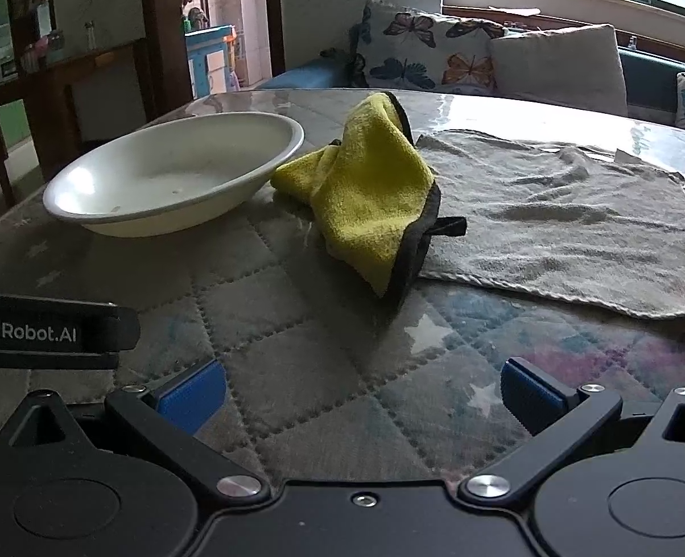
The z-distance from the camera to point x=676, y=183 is 32 centimeters.
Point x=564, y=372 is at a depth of 17 centimeters.
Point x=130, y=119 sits 233 centimeters from the camera.
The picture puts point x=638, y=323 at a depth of 18 centimeters.
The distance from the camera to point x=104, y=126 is 240 centimeters.
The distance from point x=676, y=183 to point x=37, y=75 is 234 centimeters.
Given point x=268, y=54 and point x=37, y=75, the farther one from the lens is point x=268, y=54.
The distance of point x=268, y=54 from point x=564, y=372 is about 449 centimeters.
